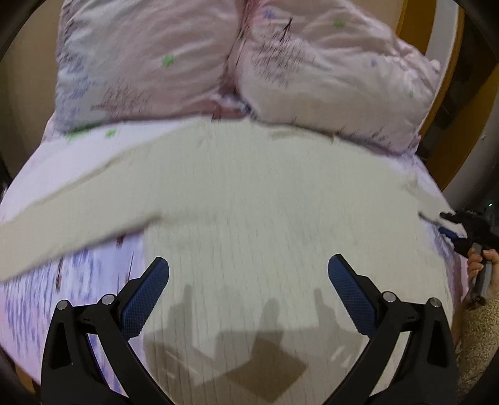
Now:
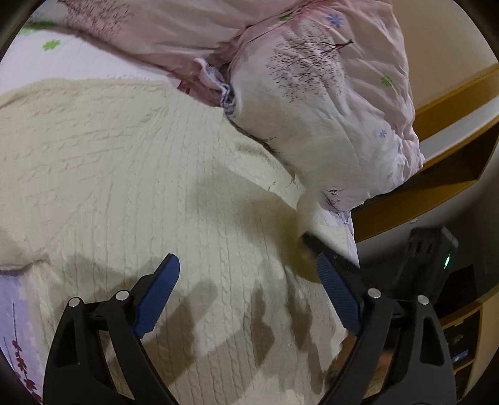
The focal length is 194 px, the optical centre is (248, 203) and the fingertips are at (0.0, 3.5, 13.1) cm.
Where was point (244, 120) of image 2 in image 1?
[268, 115]
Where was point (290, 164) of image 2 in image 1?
[324, 129]
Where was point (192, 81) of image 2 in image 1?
[220, 111]
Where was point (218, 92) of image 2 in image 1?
[239, 109]
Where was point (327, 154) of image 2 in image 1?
[342, 106]
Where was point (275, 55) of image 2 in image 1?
[254, 64]
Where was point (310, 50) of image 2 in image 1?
[270, 47]
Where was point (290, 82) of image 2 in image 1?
[276, 74]
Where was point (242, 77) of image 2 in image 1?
[246, 90]
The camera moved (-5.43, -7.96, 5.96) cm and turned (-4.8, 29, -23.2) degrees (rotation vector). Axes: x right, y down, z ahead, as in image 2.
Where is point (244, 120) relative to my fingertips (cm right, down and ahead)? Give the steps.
In image 1: (268, 115)
Lens distortion: too large to triangulate
Depth by eye ≈ 25.9 cm
Right of the camera ≈ -0.6 cm
Down from the camera ≈ -11.9 cm
From the fingertips = (right, down, depth) - fingertips = (-0.6, -11.9, 25.9) - (0.0, 3.5, 13.1) = (-0.6, -15.4, 12.8) cm
Is that point where the fingertips would close? no
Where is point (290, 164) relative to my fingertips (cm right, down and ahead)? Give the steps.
In image 1: (324, 129)
Lens distortion: too large to triangulate
Depth by eye ≈ 34.5 cm
Right of the camera ≈ 7.8 cm
Down from the camera ≈ -7.2 cm
From the fingertips = (right, down, depth) - fingertips = (7.8, -7.2, 34.5) - (0.0, 3.5, 13.1) = (7.8, -10.7, 21.4) cm
Is that point where the fingertips would close? no
